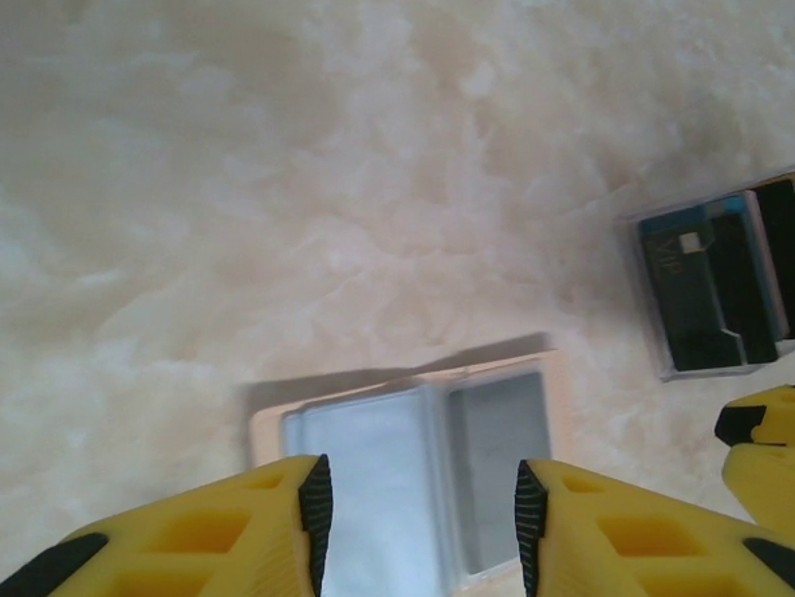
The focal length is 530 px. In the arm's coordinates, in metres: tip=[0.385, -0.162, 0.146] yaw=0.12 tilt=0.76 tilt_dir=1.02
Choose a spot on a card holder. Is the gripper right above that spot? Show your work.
Card holder: pixel (418, 448)
Spot straight below the gripper: (251, 410)
Gap right in the picture ≈ 0.070 m
Gap up in the picture ≈ -0.019 m
Picture right, in the arm's axes = (cos(yaw), sin(yaw)) = (cos(0.12), sin(0.12)) = (0.993, 0.120)
Picture up, in the arm's axes = (-sin(yaw), cos(yaw)) = (-0.120, 0.993)
Move = gap right × picture right + gap up × picture up = 0.070 × (0.993, 0.120) + (-0.019) × (-0.120, 0.993) = (0.072, -0.010) m
Goal = tip + move = (0.385, -0.162) + (0.072, -0.010) = (0.457, -0.172) m
Length of the move = √(0.072² + (-0.010)²) = 0.073 m
Lined up (within 0.02 m)? 0.073 ≥ 0.02, so no
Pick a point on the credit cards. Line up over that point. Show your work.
Credit cards: pixel (751, 279)
Spot straight below the gripper: (251, 410)
Gap right in the picture ≈ 0.243 m
Gap up in the picture ≈ 0.063 m
Picture right, in the arm's axes = (cos(yaw), sin(yaw)) = (cos(0.12), sin(0.12)) = (0.993, 0.120)
Picture up, in the arm's axes = (-sin(yaw), cos(yaw)) = (-0.120, 0.993)
Move = gap right × picture right + gap up × picture up = 0.243 × (0.993, 0.120) + 0.063 × (-0.120, 0.993) = (0.234, 0.092) m
Goal = tip + move = (0.385, -0.162) + (0.234, 0.092) = (0.619, -0.070) m
Length of the move = √(0.234² + 0.092²) = 0.251 m
Lined up already (within 0.02 m)? 0.251 ≥ 0.02, so no
